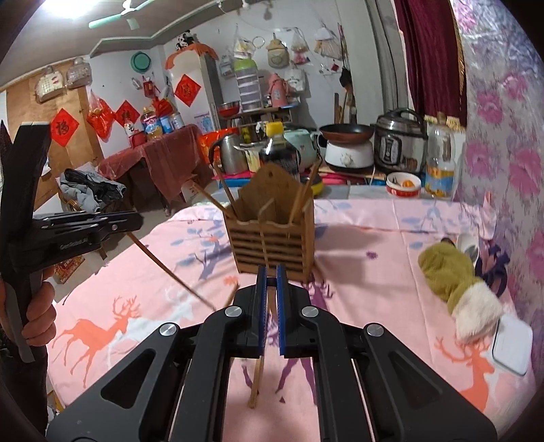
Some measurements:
Prompt: What is the depth separation between the point at (361, 210) and the point at (163, 67), the farther of the two? Use centimetres.
Response: The point at (163, 67) is farther from the camera than the point at (361, 210) by 164.9 cm.

Prompt: What is the depth separation between the point at (356, 209) and the point at (203, 95), the farther of the two? Use centimetres.
Response: The point at (203, 95) is farther from the camera than the point at (356, 209) by 152.2 cm.

Prompt: What is the depth separation between the point at (175, 328) and the point at (392, 155), the farther of the two? Use centimetres.
Response: The point at (392, 155) is farther from the camera than the point at (175, 328) by 66.5 cm.

